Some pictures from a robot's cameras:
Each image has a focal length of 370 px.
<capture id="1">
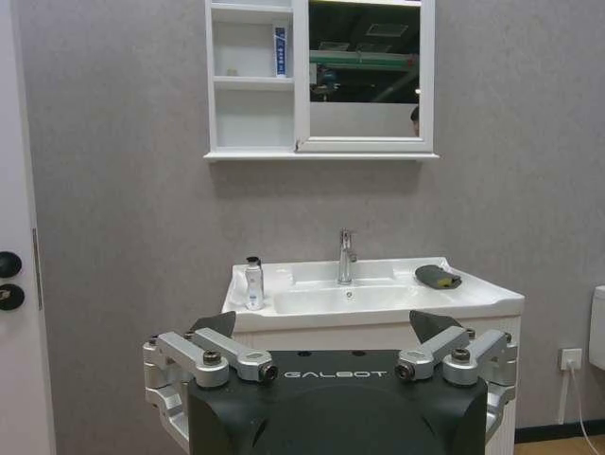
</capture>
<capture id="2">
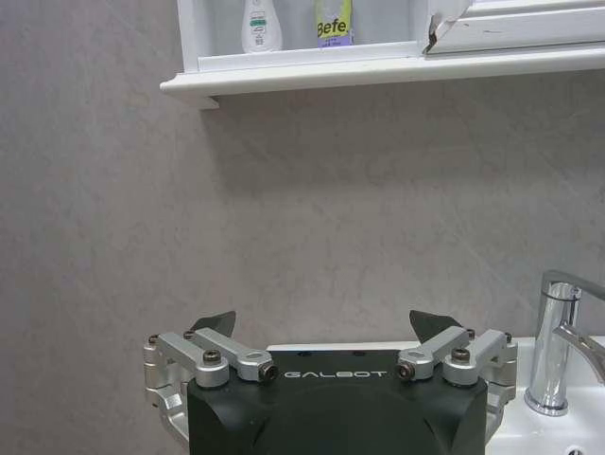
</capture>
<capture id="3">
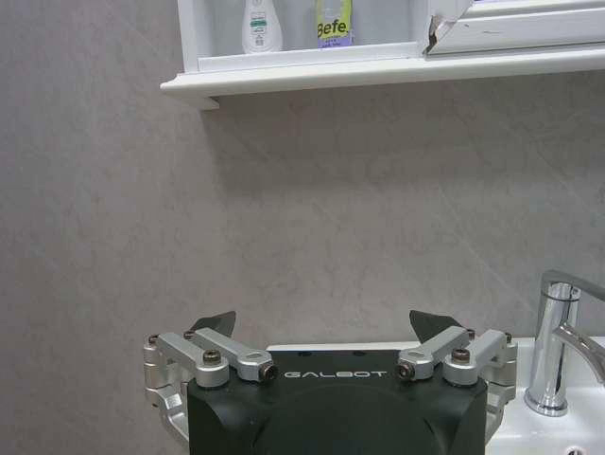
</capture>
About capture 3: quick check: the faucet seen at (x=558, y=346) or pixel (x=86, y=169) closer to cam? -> The faucet seen at (x=558, y=346).
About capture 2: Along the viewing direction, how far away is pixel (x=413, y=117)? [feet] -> Pixel (x=413, y=117) sits about 1.2 feet away.
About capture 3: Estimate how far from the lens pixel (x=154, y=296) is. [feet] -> 1.4 feet from the camera.
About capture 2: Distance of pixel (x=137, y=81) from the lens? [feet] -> 1.2 feet or so.
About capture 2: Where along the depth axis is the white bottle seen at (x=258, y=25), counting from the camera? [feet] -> Roughly 1.0 feet.
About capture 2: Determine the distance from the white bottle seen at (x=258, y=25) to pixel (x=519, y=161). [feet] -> Close to 0.9 feet.
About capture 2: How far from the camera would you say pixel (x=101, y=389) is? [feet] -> Roughly 1.4 feet.
